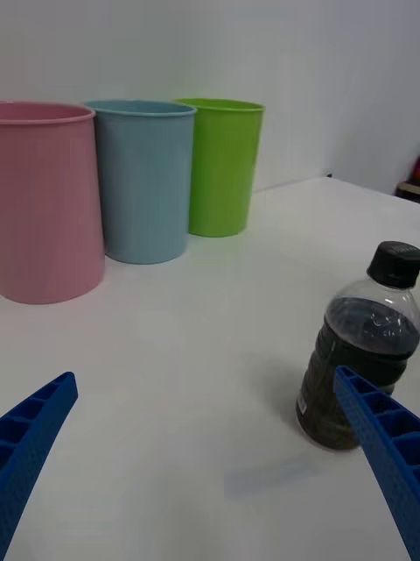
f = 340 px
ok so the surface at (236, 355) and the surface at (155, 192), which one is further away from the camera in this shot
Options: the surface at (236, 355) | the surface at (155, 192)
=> the surface at (155, 192)
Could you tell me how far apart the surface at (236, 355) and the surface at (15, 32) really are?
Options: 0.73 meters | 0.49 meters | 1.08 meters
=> 0.49 meters
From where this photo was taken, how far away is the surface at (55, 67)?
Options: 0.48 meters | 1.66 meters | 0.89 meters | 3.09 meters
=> 0.48 meters
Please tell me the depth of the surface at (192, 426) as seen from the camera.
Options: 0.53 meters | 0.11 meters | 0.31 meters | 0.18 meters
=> 0.31 meters
